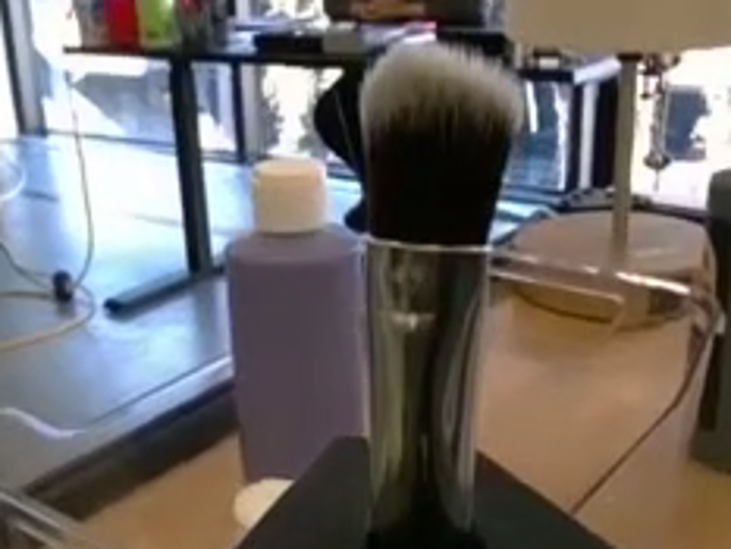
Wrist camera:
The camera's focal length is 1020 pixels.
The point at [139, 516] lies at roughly 455 mm from the camera.
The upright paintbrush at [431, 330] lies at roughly 78 mm from the camera.
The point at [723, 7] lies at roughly 593 mm from the camera.
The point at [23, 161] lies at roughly 4796 mm from the camera.
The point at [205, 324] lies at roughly 2937 mm from the camera.
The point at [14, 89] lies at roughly 4960 mm from the camera.
